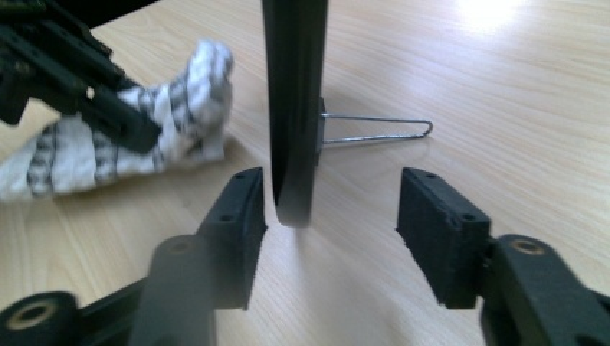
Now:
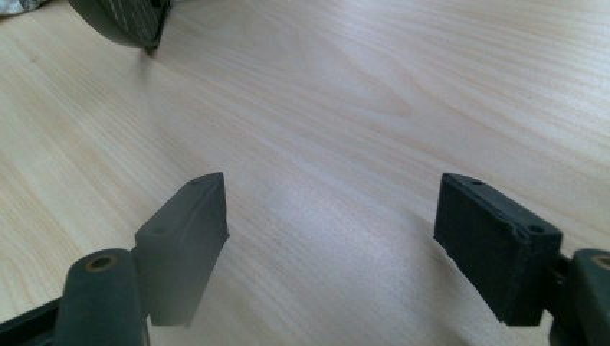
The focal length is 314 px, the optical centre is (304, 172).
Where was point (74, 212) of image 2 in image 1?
out of view
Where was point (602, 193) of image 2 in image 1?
out of view
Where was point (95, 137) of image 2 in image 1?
[257, 326]
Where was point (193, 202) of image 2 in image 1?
on the gripper
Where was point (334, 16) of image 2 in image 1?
[506, 192]
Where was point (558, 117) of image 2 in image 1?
out of view
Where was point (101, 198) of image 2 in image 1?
out of view
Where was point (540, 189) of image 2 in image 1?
out of view
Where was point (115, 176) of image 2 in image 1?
out of view
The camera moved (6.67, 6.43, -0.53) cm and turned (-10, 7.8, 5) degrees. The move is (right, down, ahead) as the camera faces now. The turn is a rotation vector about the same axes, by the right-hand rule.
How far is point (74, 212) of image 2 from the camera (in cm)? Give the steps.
Same point in image 1: out of view, so can't triangulate
Depth ≈ 13.3 cm
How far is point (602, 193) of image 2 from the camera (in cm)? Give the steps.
Same point in image 1: out of view, so can't triangulate
Depth ≈ 11.5 cm
